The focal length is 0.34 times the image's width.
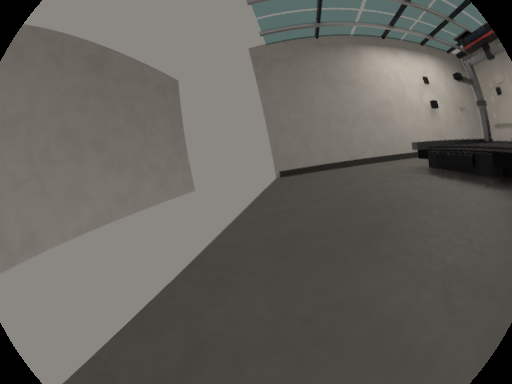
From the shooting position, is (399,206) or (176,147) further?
(176,147)

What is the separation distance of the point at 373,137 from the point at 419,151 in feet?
5.93

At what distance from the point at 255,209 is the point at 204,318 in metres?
1.08

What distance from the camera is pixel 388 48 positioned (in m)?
2.38

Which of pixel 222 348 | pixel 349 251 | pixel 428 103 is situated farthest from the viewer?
pixel 428 103

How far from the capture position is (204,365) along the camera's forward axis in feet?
0.69

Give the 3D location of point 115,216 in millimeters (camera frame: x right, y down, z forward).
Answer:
(-2331, 406, 2191)

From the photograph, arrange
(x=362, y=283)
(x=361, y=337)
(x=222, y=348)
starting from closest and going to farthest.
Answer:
(x=361, y=337)
(x=222, y=348)
(x=362, y=283)

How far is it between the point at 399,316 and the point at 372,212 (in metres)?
0.69

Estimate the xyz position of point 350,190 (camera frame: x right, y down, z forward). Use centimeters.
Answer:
(83.0, -1.3, 136.6)

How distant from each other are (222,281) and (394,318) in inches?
20.30

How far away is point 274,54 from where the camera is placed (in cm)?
317.2

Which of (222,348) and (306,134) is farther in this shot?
(306,134)

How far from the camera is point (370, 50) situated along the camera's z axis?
2557 millimetres

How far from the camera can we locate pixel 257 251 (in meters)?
0.70

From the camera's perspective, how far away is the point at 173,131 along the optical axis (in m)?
3.98

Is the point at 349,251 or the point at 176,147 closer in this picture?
the point at 349,251

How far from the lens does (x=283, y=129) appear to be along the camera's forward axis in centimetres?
352.1

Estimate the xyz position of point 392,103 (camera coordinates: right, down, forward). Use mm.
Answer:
(3169, -2055, 2760)

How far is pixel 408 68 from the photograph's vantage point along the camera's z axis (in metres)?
2.35

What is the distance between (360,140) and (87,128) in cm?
516.8

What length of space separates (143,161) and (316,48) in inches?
181.82

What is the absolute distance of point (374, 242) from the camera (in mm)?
530
